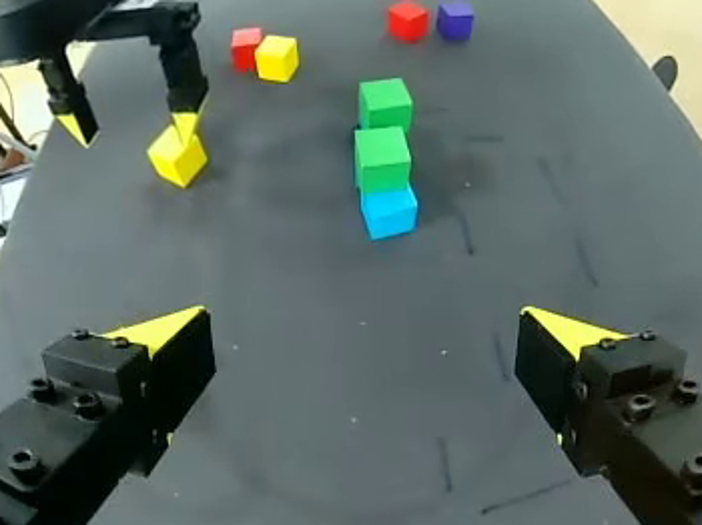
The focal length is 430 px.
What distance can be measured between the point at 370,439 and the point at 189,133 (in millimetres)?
224

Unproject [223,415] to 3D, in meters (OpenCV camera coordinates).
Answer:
(-0.074, 0.094, 0.233)

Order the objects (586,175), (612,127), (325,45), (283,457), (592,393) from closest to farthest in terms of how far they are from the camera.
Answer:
1. (592,393)
2. (283,457)
3. (586,175)
4. (612,127)
5. (325,45)

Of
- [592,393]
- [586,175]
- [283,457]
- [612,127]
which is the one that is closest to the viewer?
[592,393]

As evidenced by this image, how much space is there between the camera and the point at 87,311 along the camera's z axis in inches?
10.20

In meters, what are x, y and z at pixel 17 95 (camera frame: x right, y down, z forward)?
(-1.712, -0.703, 1.522)

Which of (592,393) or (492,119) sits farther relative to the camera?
(492,119)

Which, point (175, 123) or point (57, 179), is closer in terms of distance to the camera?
point (175, 123)

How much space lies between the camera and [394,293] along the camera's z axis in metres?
0.268

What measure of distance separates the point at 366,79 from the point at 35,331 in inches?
14.03

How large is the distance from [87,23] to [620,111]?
44.7 cm

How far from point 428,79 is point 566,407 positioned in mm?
347

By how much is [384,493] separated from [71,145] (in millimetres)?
383

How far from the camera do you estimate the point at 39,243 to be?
11.14 inches

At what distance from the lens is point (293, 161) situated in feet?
1.043

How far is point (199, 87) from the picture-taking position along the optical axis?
0.783ft

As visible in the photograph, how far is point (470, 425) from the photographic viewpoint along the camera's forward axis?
0.228 m

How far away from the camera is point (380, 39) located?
0.392 metres

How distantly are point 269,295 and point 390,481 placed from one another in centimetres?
13.6

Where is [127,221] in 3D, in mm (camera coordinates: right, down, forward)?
(-171, -23, 293)

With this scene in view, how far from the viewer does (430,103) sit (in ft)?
1.133

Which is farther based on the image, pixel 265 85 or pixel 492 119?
pixel 265 85

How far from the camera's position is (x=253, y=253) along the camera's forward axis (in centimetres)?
28.1
